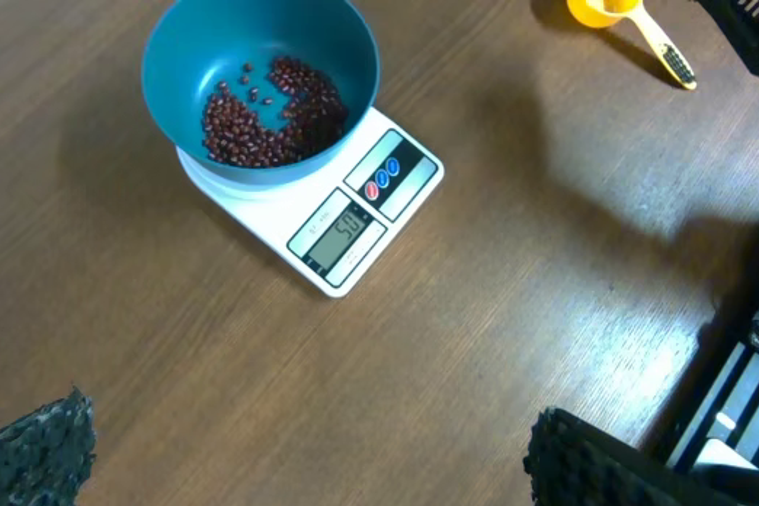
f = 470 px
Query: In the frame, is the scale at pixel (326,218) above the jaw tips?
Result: yes
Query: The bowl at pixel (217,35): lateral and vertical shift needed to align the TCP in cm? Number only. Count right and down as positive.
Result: (-8.4, -7.0)
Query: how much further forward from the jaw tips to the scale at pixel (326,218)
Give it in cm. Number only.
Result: 29.6
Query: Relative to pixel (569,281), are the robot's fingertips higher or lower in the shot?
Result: lower
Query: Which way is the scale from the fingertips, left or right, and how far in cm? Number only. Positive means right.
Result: 0.6
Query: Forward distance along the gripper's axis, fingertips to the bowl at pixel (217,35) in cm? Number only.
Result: 35.9
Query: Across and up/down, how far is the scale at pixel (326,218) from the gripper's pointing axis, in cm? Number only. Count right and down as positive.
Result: (0.6, 6.7)
